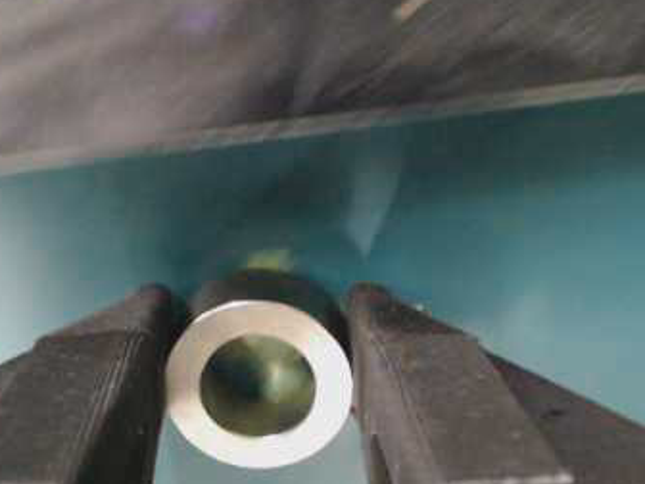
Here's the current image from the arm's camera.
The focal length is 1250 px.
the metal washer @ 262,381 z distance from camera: 7 in
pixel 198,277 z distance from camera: 7 in
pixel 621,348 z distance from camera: 7 in
